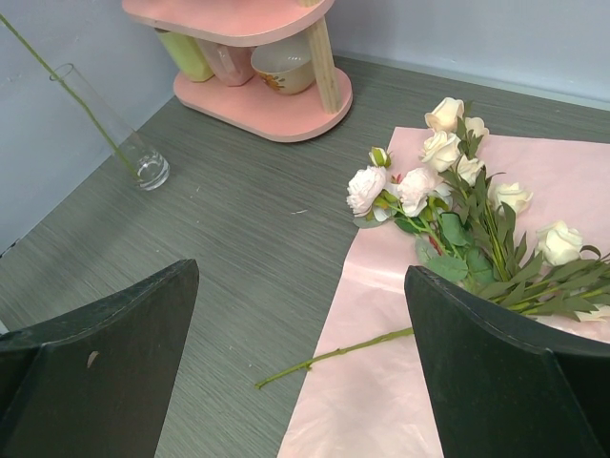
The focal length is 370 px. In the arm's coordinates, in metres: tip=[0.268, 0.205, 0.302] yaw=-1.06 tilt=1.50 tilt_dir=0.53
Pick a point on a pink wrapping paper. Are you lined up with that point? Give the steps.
Pink wrapping paper: at (363, 405)
Where the gripper would land if lowered straight down: (373, 406)
Offset right in the picture ≈ -0.010 m
Offset up in the picture ≈ 0.002 m
Picture right, in the arm's axes = (cos(yaw), sin(yaw)) = (cos(-1.06), sin(-1.06)) = (0.489, -0.872)
Picture up, in the arm's axes = (-sin(yaw), cos(yaw)) = (0.872, 0.489)
Move = offset right × picture right + offset up × picture up = -0.010 × (0.489, -0.872) + 0.002 × (0.872, 0.489) = (-0.003, 0.010) m
Target = tip + move = (0.268, 0.205) + (-0.003, 0.010) = (0.265, 0.215) m
Length of the move = √((-0.003)² + 0.010²) = 0.010 m
Lined up (within 0.02 m)? 0.010 < 0.02, so yes
